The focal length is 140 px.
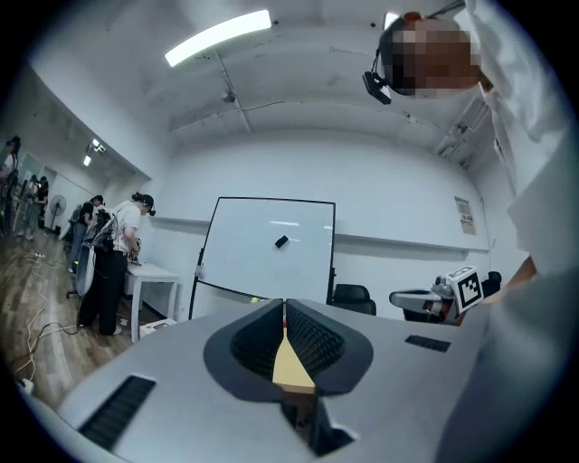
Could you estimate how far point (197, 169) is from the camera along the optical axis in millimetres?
1878

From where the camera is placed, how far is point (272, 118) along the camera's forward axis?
68.51 inches

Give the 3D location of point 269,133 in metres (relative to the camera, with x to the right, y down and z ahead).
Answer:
(-0.305, -1.573, 1.886)

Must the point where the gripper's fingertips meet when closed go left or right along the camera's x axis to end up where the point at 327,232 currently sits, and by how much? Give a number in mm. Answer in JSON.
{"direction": "right", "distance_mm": 322}

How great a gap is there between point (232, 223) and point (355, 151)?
1782 mm

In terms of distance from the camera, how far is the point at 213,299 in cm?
139.4

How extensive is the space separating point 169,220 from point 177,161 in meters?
1.30

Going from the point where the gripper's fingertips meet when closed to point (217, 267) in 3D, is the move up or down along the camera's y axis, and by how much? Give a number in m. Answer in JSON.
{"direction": "down", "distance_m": 0.277}

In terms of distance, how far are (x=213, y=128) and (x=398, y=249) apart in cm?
333.4

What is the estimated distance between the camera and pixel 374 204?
1.33 metres

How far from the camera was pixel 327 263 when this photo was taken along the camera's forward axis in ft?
3.50

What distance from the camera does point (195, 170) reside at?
1.88 metres

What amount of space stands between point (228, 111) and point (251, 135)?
0.53 metres

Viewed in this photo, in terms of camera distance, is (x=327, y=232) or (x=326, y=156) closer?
(x=327, y=232)

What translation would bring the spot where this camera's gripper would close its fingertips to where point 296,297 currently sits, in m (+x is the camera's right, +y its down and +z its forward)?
(0.055, 0.465, 0.915)

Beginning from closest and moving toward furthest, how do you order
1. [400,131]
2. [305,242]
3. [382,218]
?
[305,242] < [382,218] < [400,131]

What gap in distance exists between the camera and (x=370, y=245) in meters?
1.34

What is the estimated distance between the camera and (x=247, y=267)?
1142 mm

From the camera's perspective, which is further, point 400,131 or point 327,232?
point 400,131

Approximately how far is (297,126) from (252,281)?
2.24 metres

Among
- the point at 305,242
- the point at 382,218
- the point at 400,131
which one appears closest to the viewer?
the point at 305,242

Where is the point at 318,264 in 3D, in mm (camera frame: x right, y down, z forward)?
(247, 264, 1075)

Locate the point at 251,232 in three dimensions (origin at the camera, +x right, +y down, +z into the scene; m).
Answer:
(-0.343, 0.008, 1.229)

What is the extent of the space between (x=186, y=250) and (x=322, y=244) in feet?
5.79

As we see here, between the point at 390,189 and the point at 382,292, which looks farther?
the point at 390,189

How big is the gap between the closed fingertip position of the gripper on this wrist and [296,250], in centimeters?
102.8

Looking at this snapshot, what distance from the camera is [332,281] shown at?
1.02 metres
